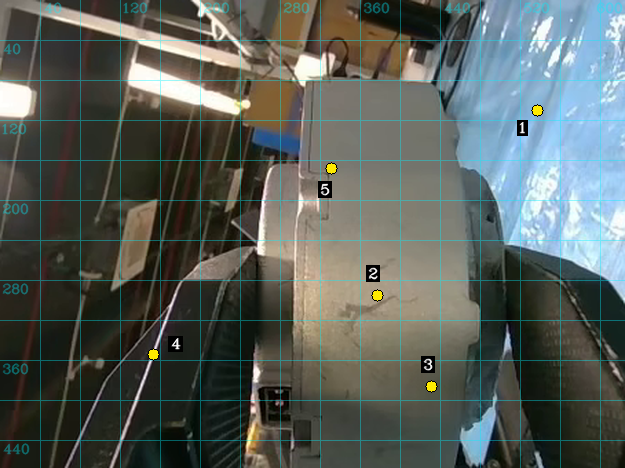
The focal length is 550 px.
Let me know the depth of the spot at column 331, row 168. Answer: approx. 9.2 cm
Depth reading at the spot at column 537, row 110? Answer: approx. 49.6 cm
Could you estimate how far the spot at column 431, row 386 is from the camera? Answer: approx. 8.1 cm
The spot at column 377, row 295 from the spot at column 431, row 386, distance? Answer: approx. 1.5 cm
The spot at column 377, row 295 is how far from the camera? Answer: approx. 8.2 cm
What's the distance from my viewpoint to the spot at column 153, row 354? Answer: approx. 7.0 cm
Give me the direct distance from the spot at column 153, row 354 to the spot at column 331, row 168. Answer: approx. 4.1 cm
